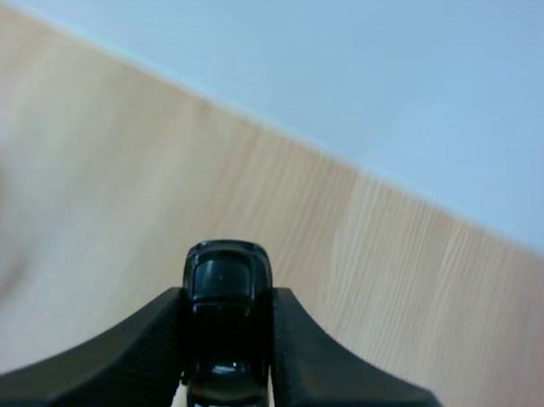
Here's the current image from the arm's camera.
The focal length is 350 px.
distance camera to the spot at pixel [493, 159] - 0.225 metres
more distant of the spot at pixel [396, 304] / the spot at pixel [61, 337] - The spot at pixel [396, 304]
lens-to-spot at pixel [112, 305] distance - 0.231 metres
